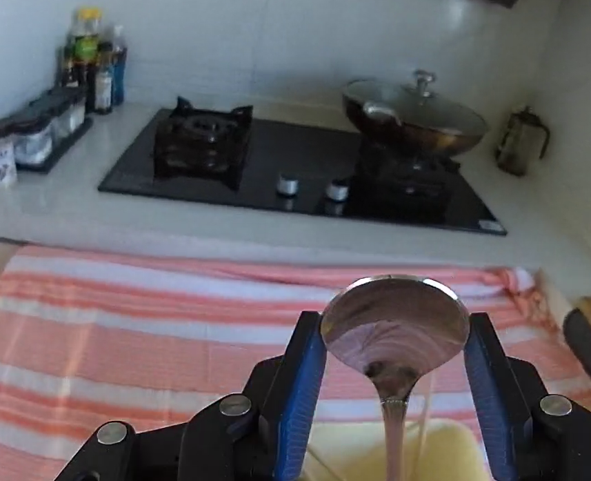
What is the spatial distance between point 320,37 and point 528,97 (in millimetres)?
624

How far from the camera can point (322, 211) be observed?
0.716m

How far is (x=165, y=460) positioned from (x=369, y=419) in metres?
0.424

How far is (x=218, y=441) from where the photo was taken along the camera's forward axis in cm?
7.5

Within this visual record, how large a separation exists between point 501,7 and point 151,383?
115.6cm

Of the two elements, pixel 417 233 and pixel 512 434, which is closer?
pixel 512 434

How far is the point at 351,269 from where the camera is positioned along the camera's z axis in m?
0.628

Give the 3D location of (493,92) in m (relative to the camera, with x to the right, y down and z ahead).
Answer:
(0.546, -0.422, 1.054)

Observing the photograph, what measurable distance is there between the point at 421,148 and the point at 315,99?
430mm

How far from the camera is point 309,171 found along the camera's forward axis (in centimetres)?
82.8

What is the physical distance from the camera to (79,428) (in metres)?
0.384

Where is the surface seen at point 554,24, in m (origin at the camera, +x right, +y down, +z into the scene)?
(0.701, -0.614, 0.919)

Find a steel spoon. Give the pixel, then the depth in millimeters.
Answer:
(396, 332), 118 millimeters

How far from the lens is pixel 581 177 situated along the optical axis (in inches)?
32.71

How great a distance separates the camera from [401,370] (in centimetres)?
11.6

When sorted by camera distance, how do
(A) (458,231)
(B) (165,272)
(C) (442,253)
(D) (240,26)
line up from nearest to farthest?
(B) (165,272) → (C) (442,253) → (A) (458,231) → (D) (240,26)

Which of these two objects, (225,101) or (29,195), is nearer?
(29,195)

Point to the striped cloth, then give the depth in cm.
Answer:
(86, 367), 45.0 cm

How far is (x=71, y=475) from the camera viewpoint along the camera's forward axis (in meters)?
0.065
